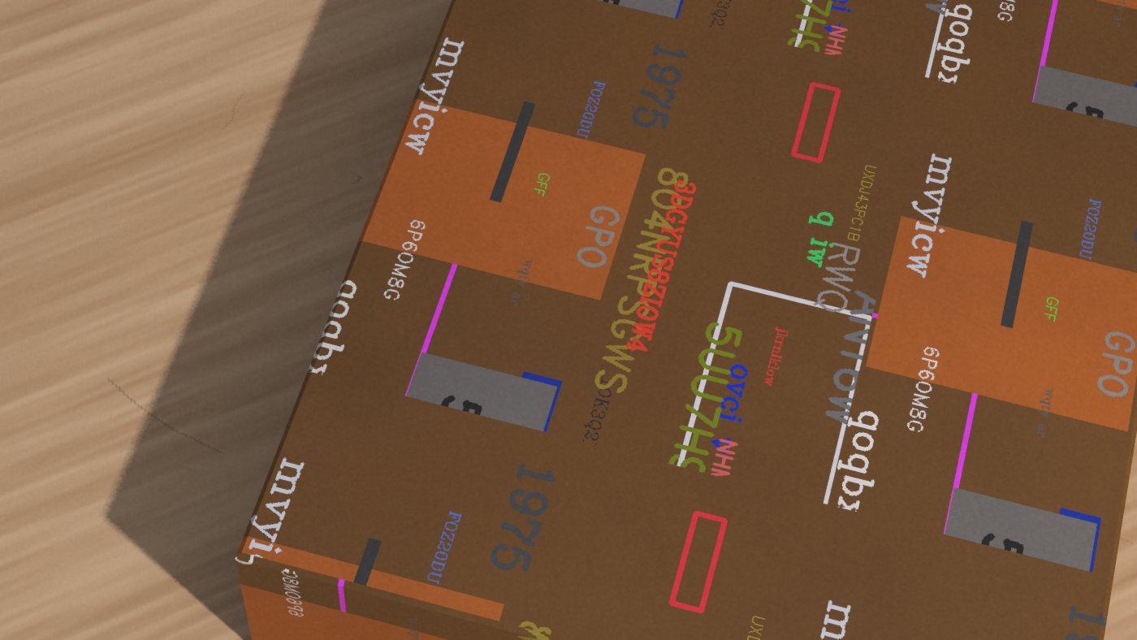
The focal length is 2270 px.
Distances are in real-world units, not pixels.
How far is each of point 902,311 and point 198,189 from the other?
130mm

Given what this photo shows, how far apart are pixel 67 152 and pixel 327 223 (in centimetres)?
4.9

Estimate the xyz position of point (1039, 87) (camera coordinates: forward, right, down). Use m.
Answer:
(0.380, 0.079, -0.039)

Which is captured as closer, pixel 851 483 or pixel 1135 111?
pixel 851 483

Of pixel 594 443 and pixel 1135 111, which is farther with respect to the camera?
pixel 1135 111

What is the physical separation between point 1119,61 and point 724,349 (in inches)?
3.56

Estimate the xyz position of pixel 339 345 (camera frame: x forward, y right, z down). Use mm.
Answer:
(349, -35, 4)

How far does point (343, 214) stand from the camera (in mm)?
403

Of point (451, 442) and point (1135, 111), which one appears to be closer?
point (451, 442)

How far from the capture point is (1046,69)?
38.3 cm

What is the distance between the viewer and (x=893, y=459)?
1.123 feet

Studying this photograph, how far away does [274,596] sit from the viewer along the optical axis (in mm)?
339

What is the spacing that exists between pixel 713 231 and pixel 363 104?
0.08 meters

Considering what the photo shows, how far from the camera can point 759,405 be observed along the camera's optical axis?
0.35 meters

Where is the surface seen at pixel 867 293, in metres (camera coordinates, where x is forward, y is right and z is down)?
(0.358, 0.047, -0.004)

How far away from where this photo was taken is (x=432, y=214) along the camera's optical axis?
0.36 metres

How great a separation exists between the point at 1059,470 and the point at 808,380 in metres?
0.04

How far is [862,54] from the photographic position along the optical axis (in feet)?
1.26

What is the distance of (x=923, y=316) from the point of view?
0.36 meters

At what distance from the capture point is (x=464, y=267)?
0.36 m

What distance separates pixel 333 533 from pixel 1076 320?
0.12 m
